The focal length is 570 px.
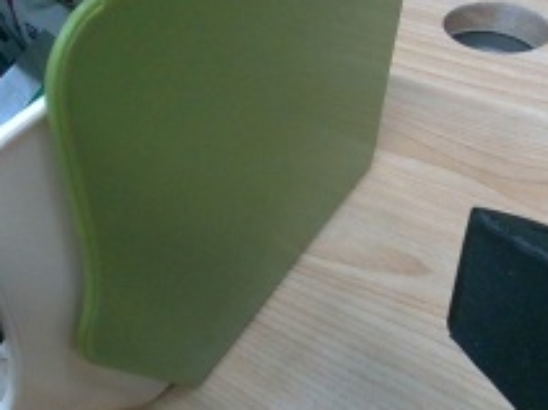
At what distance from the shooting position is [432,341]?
18.6 cm

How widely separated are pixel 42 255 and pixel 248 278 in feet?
0.307

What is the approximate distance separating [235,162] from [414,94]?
0.165 m

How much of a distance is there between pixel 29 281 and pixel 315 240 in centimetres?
14.3

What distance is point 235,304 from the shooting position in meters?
0.167

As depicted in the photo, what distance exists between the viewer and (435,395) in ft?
0.571

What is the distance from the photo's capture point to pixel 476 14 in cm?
33.3

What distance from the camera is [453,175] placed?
0.237 m

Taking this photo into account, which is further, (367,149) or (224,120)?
(367,149)

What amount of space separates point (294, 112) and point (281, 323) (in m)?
0.074

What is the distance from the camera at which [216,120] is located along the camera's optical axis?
0.116 metres

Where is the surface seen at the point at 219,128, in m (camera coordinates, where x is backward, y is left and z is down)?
(-0.118, 0.012, -0.016)

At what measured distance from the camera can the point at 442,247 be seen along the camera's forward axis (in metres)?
0.212

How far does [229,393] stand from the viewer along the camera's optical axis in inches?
6.75

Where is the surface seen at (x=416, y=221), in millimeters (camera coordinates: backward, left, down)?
(-221, -51, 6)

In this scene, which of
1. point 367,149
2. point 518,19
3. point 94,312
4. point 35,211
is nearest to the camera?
point 35,211

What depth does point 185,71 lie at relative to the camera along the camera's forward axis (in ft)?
0.324

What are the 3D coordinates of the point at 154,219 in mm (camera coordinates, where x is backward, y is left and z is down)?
(-109, 24, 3)

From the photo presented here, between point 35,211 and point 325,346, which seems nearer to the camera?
point 35,211

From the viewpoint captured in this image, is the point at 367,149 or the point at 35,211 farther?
the point at 367,149

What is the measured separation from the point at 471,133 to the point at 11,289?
0.217 meters

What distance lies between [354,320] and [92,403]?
0.091 metres

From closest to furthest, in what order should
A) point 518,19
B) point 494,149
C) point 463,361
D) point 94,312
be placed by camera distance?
point 94,312 → point 463,361 → point 494,149 → point 518,19
